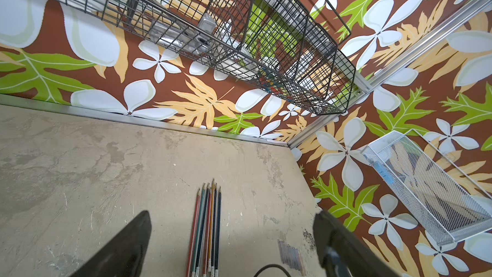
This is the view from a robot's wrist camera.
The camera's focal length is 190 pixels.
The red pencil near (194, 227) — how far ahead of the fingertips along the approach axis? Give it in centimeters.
18.7 cm or so.

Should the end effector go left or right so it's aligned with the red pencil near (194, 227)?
Pretty sure it's left.

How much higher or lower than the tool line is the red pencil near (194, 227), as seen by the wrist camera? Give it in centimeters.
28.0 cm down in the tool frame.

